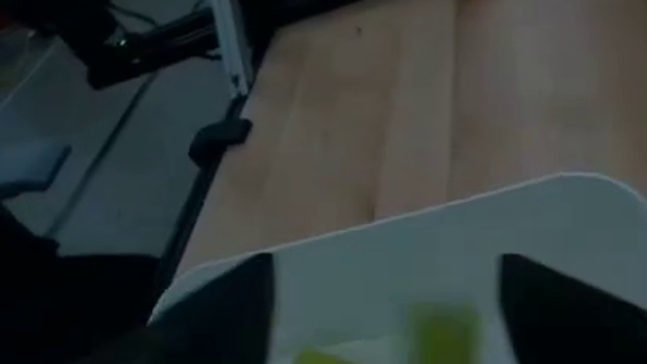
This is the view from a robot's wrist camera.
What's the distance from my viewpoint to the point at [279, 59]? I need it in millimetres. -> 501 millimetres
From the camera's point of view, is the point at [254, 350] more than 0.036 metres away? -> yes
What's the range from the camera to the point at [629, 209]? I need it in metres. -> 0.152 metres
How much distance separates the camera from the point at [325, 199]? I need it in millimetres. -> 338 millimetres
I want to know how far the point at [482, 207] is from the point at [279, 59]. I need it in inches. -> 14.2 inches
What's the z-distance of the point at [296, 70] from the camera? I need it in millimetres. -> 473 millimetres
